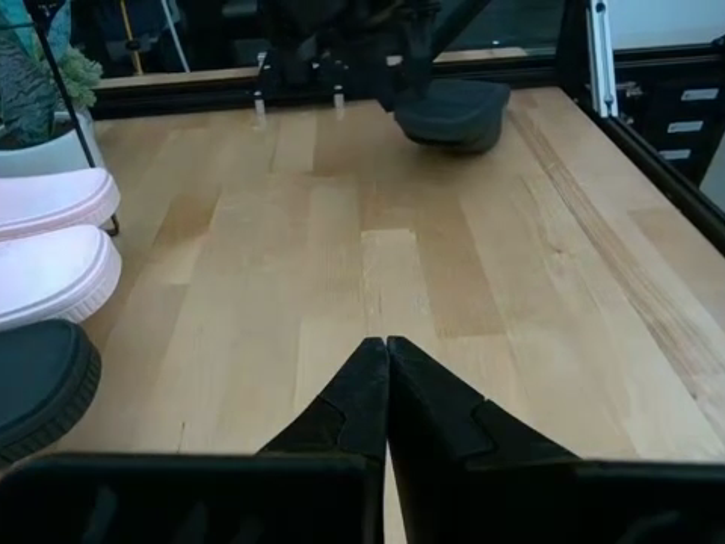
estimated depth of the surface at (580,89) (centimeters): 66
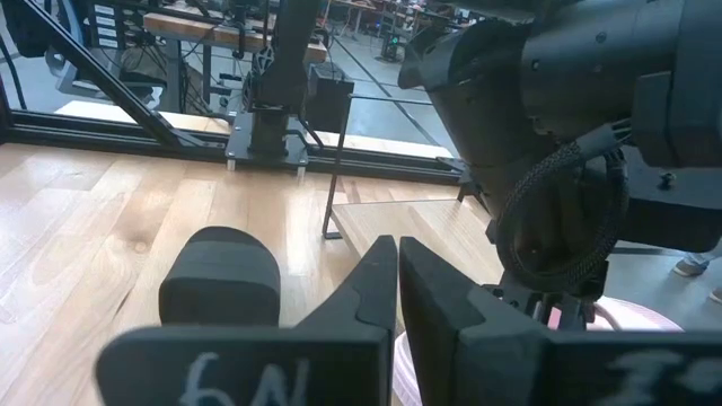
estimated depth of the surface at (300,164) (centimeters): 58
